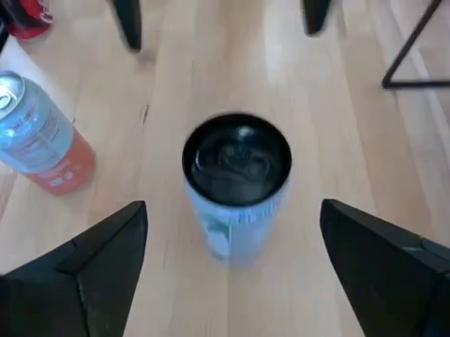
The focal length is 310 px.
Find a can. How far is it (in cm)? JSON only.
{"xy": [15, 123], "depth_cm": 22.6}
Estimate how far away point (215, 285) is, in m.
0.271
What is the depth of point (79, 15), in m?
0.460
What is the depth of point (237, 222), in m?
0.160
